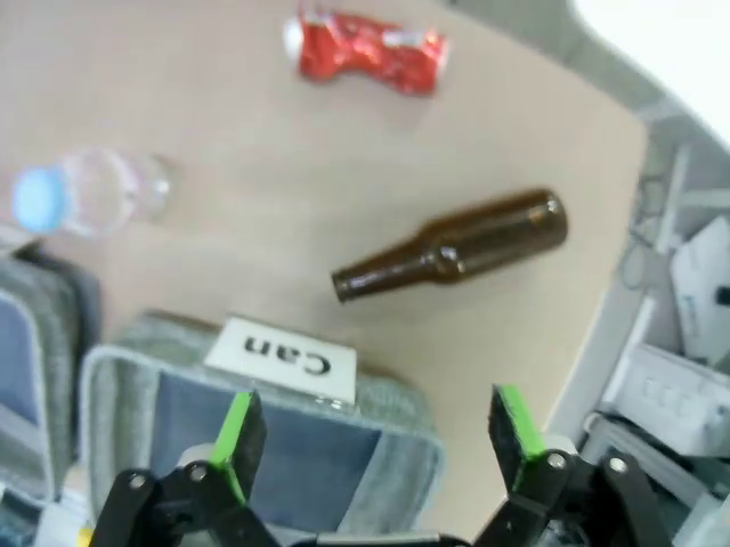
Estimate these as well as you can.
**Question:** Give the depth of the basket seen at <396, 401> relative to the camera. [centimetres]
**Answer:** Its depth is about 30.8 cm.

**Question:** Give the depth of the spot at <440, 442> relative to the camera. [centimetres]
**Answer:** Its depth is about 28.9 cm.

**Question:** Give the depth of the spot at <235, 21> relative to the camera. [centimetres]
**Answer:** Its depth is about 30.6 cm.

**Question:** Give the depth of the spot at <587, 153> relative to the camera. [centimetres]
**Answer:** Its depth is about 34.8 cm.

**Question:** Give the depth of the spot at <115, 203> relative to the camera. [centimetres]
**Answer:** Its depth is about 21.5 cm.

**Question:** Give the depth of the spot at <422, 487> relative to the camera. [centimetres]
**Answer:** Its depth is about 30.9 cm.

